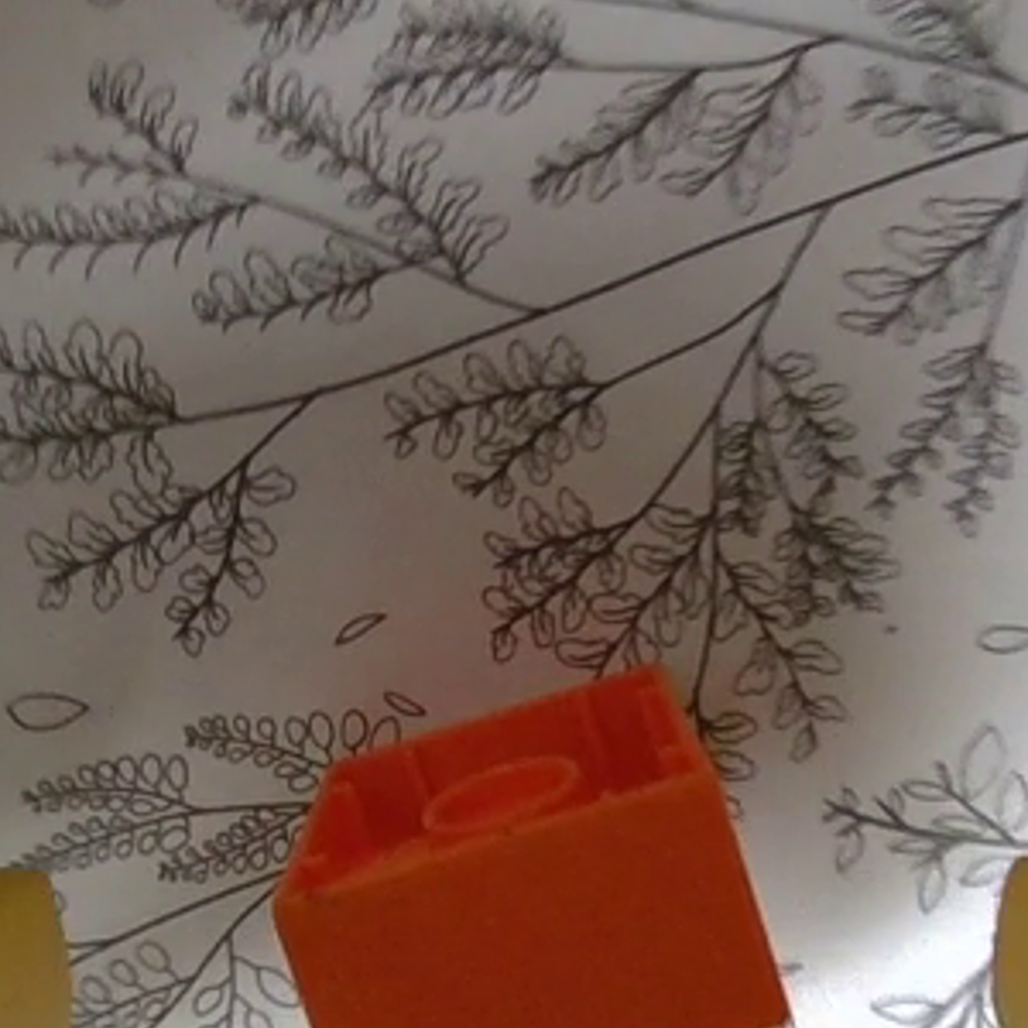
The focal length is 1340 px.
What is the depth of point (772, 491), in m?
0.119
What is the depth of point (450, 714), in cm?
12.0
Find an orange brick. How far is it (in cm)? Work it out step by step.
Position in the image: (529, 964)
Edges: (292, 979), (737, 840)
Size in pixels = √((737 − 292)² + (979 − 840)²) = 466 px
Actual size ≈ 3.1 cm
Distance = focal length × actual size / size in pixels = 1340 × 3.1 / 466 = 8.9 cm
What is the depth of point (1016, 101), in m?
0.117
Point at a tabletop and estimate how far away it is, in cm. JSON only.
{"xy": [940, 125], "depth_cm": 11.7}
